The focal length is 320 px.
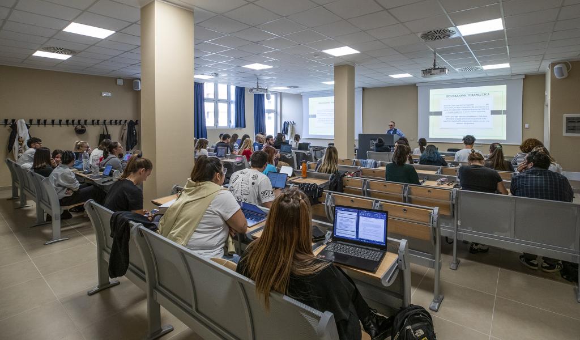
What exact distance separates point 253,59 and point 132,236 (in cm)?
593

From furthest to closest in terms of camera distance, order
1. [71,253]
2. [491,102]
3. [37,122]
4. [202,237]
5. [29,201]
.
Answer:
[491,102], [37,122], [29,201], [71,253], [202,237]

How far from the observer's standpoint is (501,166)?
4438 mm

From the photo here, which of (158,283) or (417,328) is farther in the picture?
(158,283)

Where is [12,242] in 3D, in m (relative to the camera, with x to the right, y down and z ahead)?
(-3.55, 0.92, 4.11)

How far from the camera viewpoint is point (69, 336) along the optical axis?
2277 mm

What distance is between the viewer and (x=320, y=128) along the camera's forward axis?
45.2 feet

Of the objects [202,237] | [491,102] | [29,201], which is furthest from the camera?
[491,102]

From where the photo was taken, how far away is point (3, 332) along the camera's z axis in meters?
2.32

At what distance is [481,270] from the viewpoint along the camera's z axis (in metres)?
3.26

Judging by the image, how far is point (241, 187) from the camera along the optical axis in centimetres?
299

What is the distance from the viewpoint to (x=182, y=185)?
416 cm

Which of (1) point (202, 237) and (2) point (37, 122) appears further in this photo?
(2) point (37, 122)

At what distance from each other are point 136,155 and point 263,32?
298cm

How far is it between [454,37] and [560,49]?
2533 mm

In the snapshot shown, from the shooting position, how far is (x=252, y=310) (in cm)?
139

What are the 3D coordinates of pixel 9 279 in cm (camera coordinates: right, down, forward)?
(-272, 106, 312)

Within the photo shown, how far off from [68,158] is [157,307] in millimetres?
3272

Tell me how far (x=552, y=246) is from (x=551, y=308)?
0.50m

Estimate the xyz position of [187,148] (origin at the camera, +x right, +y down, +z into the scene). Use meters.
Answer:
(-1.34, -0.28, 4.21)

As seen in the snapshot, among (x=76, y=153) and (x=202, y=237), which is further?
(x=76, y=153)

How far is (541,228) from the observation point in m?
2.74

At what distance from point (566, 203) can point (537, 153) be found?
2.33 ft
